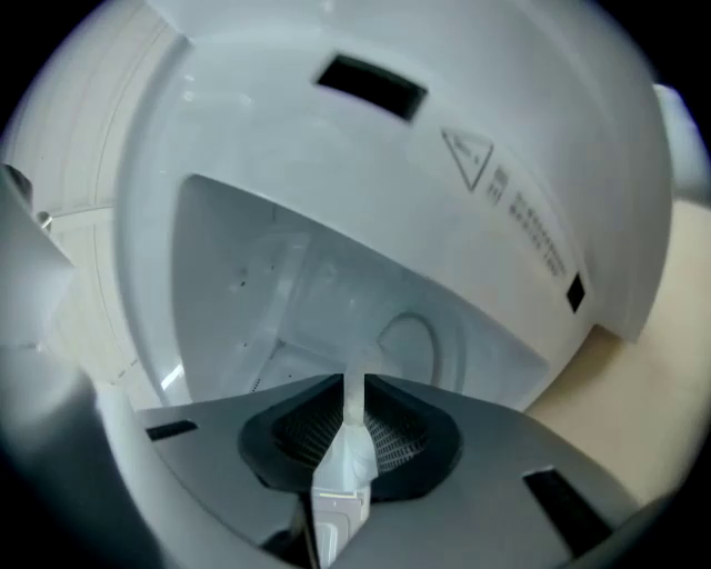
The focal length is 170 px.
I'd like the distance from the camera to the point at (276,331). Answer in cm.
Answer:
33.1 centimeters
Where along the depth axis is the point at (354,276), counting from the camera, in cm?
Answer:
30.8 centimeters
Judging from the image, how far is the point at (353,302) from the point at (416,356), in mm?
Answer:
170 millimeters
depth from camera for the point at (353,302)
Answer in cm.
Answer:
32.8 centimeters
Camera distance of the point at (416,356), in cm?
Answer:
18.5 centimeters
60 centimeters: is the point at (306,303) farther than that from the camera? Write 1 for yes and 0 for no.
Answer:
0
